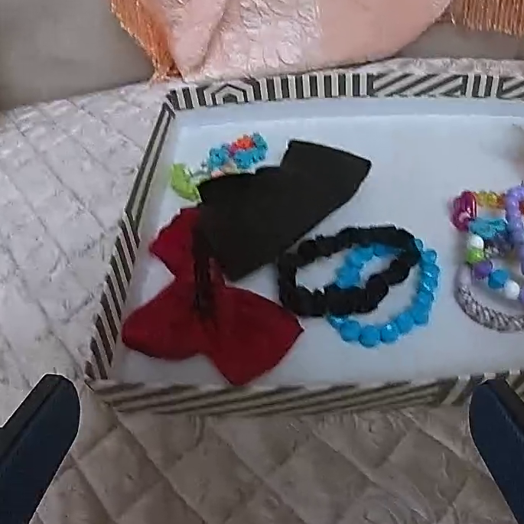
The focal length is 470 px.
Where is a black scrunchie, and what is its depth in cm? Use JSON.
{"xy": [341, 302], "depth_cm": 22.3}
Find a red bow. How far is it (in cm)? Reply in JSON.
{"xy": [239, 330], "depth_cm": 21.7}
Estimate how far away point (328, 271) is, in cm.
24.6
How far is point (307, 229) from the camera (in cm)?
24.4
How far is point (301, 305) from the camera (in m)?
0.23
